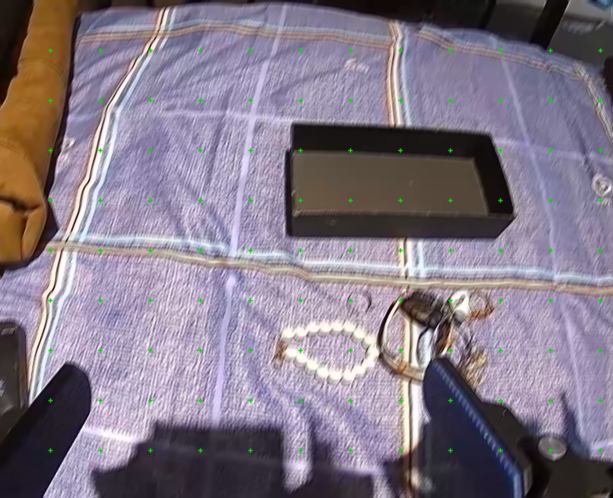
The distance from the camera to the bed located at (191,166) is thirty-seven centimetres.
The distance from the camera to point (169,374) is twenty-nine centimetres.
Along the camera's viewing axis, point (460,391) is nine centimetres out.
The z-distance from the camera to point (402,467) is twenty-seven centimetres.
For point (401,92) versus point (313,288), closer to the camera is point (313,288).
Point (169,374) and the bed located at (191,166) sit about nineteen centimetres from each other.
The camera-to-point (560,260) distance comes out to thirty-six centimetres.
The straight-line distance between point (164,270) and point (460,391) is twenty-eight centimetres.
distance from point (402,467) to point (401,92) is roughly thirty-seven centimetres
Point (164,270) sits thirty-two centimetres from the camera.
